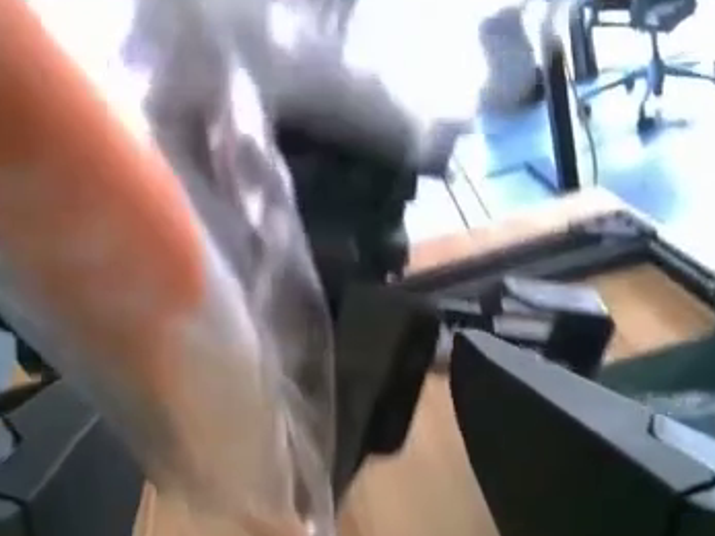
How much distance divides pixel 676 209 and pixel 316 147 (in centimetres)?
254.6

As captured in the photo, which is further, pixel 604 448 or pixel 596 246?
pixel 596 246

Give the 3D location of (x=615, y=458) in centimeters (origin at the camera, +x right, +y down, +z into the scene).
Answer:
(2.5, 1.9, 7.2)

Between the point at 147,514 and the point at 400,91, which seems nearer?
the point at 400,91

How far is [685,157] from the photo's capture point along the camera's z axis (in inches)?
111.29

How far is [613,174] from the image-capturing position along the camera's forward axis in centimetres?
285.4

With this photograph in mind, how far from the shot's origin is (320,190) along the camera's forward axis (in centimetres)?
21.3

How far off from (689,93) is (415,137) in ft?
11.849

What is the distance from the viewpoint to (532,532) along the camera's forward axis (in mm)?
87

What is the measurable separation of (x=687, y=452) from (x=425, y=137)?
0.147 meters

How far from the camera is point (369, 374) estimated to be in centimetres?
19.5

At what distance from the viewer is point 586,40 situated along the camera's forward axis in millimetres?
3591

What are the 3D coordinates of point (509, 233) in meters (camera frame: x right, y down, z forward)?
(0.166, -0.039, 0.781)

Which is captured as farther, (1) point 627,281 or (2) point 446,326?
(1) point 627,281

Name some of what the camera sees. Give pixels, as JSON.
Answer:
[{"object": "orange-handled wrapped toothbrush", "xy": [44, 223]}]

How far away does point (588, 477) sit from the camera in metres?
0.076

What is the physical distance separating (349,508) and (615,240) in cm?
38.9

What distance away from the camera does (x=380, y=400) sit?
0.651 ft
